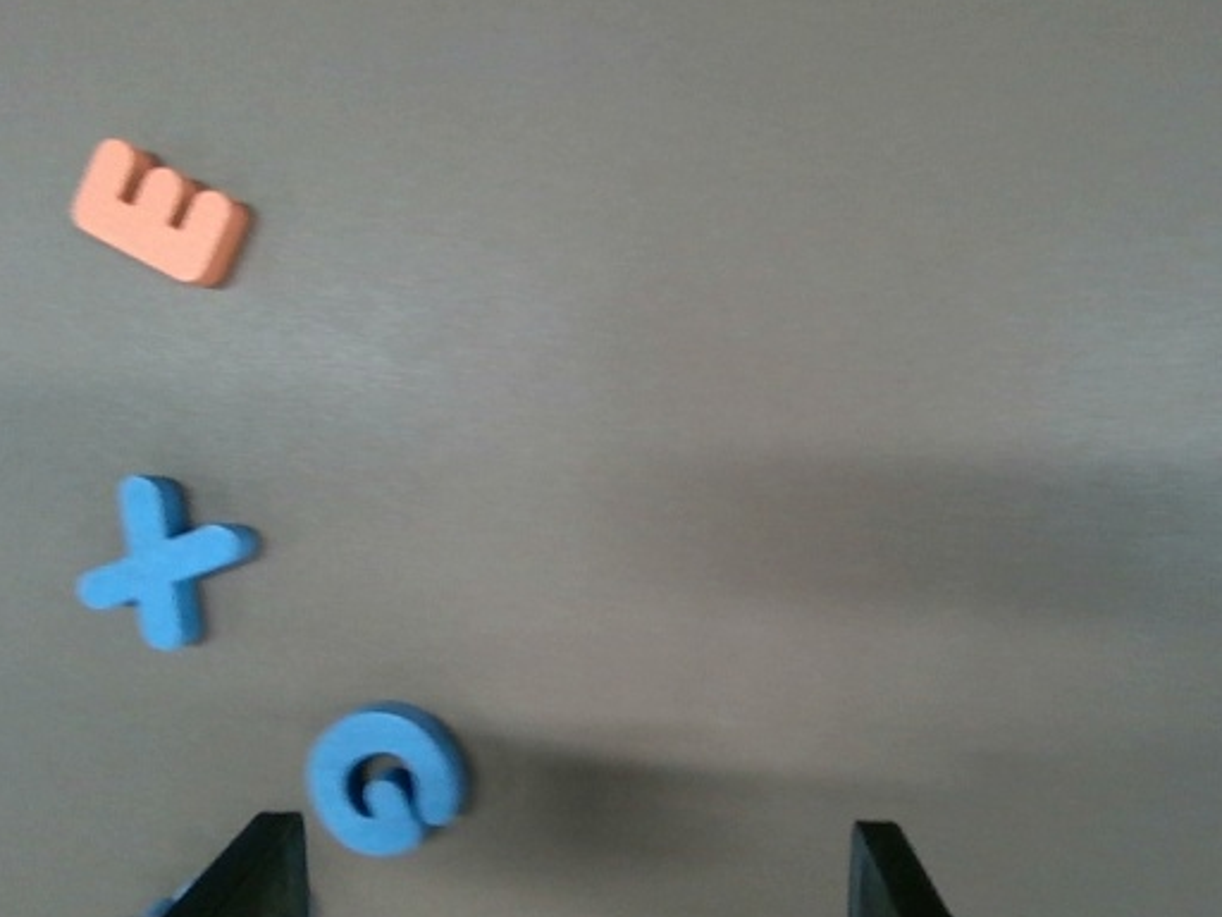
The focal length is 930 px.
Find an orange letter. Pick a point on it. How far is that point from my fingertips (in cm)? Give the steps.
Where the fingertips would meet: pixel (579, 864), depth ≈ 16.4 cm
Orange letter: pixel (134, 204), depth ≈ 19.3 cm
Forward = object depth - fingertip depth = 19.3 - 16.4 = 2.9 cm
Right of the fingertips ≈ -9.5 cm
Down from the fingertips ≈ -12.7 cm
Total distance = √(forward² + right² + down²) = √(2.9² + (-9.5)² + (-12.7)²) = 16.1 cm
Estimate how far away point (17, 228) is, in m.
0.202
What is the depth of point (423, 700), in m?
0.206
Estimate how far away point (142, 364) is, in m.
0.203
